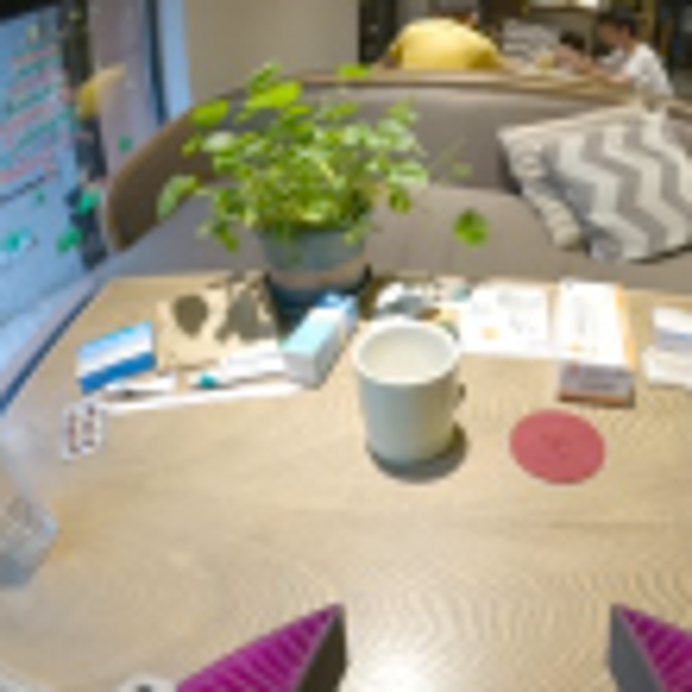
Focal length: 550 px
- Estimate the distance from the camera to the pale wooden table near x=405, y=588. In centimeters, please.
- 37.5 cm
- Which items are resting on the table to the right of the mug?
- A red disc, papers and small boxes
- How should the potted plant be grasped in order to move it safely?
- It should be held firmly by its pot and kept upright, without pulling on the leaves.
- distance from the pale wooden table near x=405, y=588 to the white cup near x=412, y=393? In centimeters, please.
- 14.7 cm
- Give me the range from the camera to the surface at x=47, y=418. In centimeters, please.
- 59.2 cm
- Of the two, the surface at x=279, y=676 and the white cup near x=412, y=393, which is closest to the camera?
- The surface at x=279, y=676
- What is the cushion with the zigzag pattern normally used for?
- Supporting a seated person comfortably
